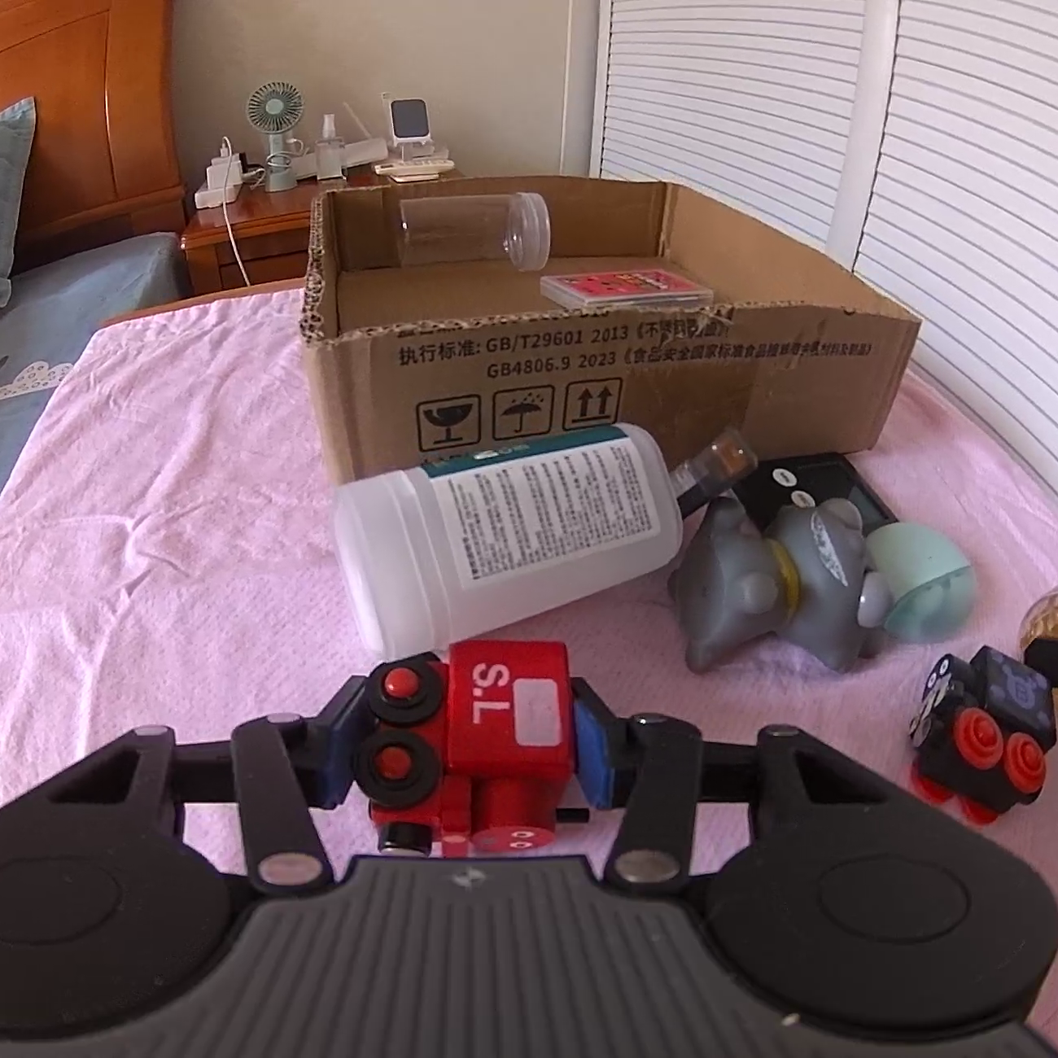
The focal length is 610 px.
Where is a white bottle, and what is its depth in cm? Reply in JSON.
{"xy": [468, 545], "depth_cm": 13.3}
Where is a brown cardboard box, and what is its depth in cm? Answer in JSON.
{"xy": [432, 361], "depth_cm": 16.9}
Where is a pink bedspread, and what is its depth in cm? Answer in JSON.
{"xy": [151, 570], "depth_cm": 20.1}
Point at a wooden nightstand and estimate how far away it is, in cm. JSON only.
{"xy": [269, 225], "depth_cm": 75.7}
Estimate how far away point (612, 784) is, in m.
0.10
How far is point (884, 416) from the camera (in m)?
0.23
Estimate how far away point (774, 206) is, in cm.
66.3
